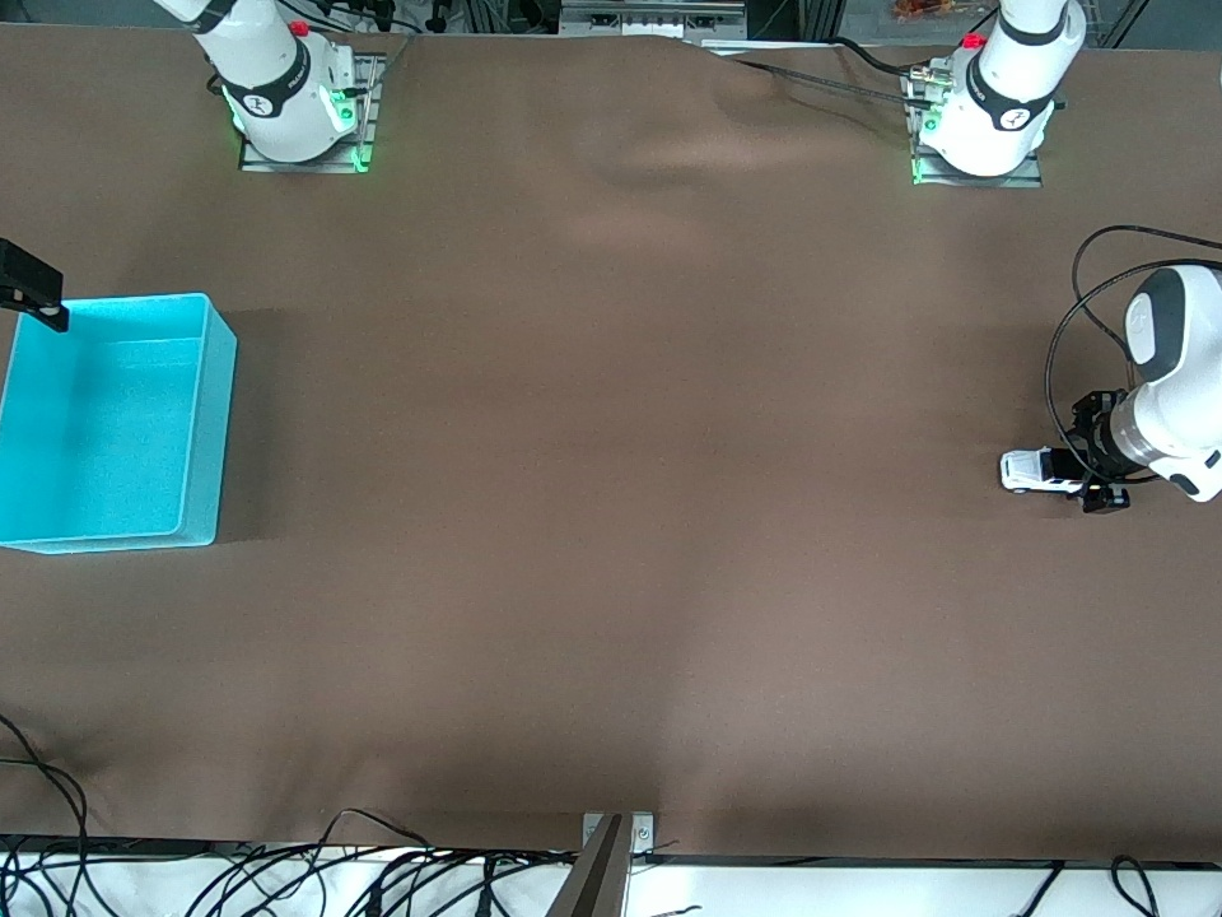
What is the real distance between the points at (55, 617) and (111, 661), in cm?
9.9
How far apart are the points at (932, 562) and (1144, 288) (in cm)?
40.7
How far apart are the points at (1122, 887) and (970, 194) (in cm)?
92.7
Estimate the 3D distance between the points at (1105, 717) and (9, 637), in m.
1.347
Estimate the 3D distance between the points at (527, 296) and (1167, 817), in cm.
103.1
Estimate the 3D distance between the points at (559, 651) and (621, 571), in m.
0.126
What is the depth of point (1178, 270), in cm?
77.4
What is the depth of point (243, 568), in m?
1.057
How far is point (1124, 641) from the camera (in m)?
1.028
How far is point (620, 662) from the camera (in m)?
1.021
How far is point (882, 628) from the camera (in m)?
1.033
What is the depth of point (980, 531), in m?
1.071
